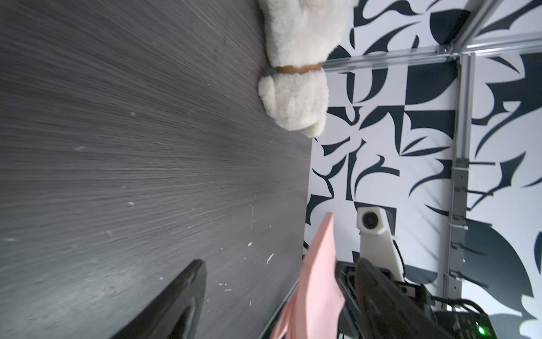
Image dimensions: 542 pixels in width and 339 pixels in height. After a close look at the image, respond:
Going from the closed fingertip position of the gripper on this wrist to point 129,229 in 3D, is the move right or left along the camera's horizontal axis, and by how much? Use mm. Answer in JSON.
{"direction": "left", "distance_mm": 123}

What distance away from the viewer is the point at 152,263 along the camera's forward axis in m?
0.18

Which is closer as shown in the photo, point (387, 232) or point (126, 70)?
point (126, 70)

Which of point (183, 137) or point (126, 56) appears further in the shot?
point (183, 137)

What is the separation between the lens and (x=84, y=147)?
0.13m

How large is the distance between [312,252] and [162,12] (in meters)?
0.22

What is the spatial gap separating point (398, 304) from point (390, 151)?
685 mm

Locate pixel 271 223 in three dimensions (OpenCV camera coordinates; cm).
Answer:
(-0.9, 12.4, 42.1)

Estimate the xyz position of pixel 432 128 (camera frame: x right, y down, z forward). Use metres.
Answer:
(0.498, -0.105, 0.605)

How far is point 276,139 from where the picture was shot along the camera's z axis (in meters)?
0.41

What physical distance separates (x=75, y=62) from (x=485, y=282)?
2.925 ft

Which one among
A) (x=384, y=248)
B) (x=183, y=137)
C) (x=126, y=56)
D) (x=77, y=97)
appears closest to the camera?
(x=77, y=97)

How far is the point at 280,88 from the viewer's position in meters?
0.31

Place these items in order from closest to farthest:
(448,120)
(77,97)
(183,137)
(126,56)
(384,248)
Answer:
1. (77,97)
2. (126,56)
3. (183,137)
4. (384,248)
5. (448,120)

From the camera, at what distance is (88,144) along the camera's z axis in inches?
5.14

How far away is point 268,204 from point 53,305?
30.7 centimetres

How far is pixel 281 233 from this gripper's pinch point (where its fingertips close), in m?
0.40

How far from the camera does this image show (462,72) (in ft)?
1.85

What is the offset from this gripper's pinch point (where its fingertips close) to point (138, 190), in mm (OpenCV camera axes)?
(-118, -29, 67)

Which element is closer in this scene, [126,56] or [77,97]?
[77,97]

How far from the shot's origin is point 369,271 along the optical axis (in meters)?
0.08

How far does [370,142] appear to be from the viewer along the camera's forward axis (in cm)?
67.7

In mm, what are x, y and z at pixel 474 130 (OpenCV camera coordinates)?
(581, -88, 552)

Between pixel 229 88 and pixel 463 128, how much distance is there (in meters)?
0.69

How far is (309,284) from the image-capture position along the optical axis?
0.11 m

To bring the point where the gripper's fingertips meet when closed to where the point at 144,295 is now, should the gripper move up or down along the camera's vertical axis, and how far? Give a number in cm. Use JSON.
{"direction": "down", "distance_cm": 6.4}

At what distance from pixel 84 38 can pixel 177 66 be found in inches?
2.71
